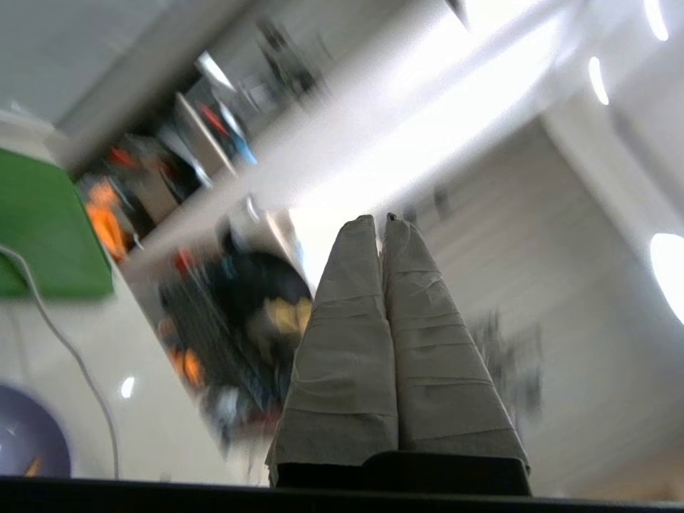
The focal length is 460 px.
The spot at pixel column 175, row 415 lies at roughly 738 mm from the camera.
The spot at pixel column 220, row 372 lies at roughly 1157 mm from the camera.
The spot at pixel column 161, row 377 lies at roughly 761 mm from the camera.
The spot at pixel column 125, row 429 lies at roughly 651 mm from the camera.
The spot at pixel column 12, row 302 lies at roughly 618 mm from the camera.
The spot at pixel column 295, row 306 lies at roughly 1235 mm from the camera.
